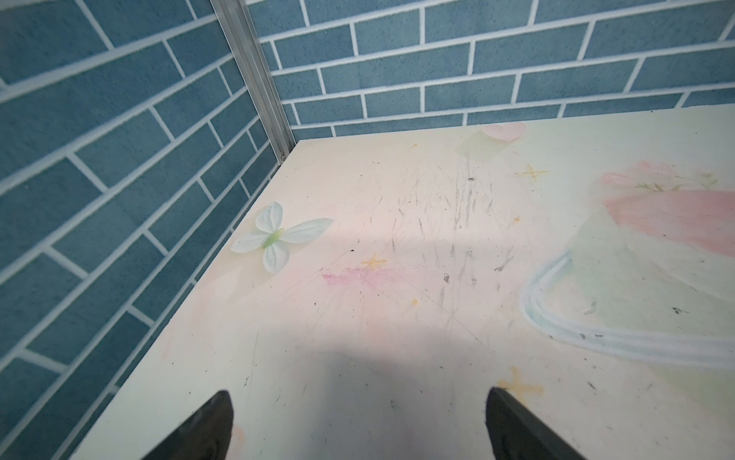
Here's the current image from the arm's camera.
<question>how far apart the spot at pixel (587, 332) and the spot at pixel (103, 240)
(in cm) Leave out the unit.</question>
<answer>40.5</answer>
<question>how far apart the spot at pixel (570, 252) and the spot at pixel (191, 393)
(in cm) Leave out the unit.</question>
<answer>31.2</answer>
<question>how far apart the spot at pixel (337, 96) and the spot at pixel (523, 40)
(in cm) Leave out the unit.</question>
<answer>25.8</answer>
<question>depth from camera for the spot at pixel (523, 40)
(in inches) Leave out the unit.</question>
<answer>12.3</answer>
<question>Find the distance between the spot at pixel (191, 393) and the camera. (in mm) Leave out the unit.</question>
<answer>192</answer>
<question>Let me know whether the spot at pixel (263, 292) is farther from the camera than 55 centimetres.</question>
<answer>No.</answer>
